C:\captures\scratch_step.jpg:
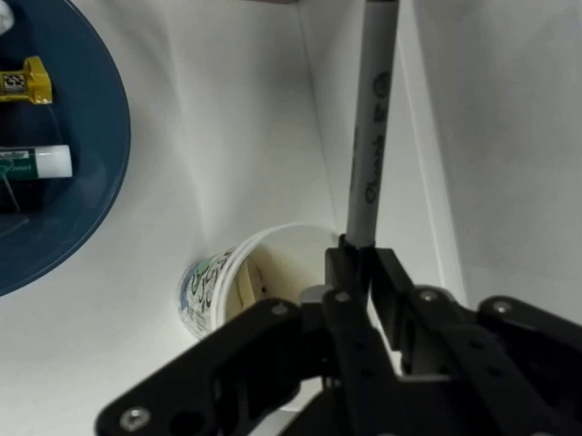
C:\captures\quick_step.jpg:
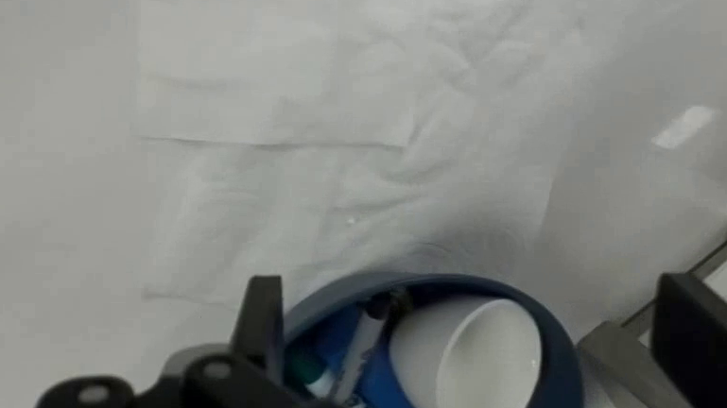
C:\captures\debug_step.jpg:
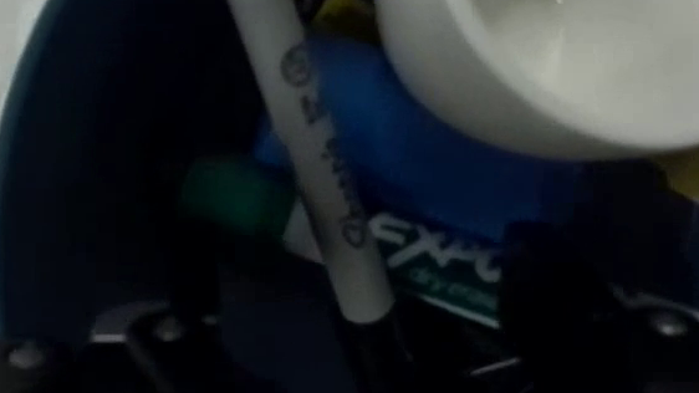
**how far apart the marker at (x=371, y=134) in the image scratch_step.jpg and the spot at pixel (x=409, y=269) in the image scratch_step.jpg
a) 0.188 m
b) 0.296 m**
a)

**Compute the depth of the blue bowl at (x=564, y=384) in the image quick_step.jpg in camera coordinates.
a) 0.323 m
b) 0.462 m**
a)

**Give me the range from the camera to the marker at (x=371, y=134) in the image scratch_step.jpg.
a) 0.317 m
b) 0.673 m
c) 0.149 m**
c)

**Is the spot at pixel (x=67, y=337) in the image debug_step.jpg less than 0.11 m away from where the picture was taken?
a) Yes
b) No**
b)

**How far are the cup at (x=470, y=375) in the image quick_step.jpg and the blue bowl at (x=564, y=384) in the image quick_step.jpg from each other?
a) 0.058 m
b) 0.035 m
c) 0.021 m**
a)

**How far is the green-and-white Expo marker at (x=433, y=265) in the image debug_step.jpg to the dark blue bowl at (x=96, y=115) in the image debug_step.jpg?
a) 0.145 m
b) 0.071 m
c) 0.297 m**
b)

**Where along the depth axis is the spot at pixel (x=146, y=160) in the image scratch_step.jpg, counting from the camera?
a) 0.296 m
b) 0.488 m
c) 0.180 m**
a)

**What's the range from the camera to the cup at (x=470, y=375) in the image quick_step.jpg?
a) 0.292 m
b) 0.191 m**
a)

